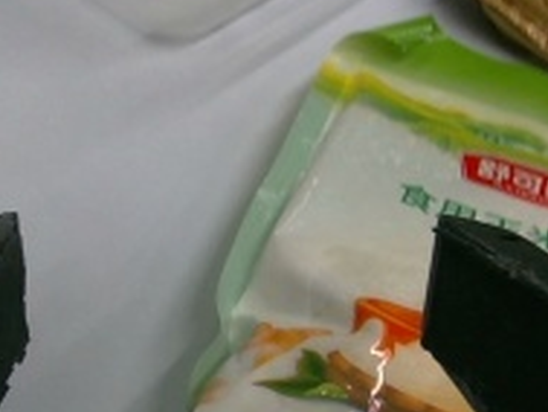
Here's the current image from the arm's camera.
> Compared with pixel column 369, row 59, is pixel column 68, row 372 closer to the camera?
Yes
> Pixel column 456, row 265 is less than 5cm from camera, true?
No
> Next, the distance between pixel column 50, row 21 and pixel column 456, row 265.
Roughly 22.1cm
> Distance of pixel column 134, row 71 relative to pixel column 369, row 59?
Roughly 9.0cm
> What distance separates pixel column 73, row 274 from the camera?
Roughly 18.5cm
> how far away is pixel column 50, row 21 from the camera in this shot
Roughly 25.9cm
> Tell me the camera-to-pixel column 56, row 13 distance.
Roughly 26.4cm
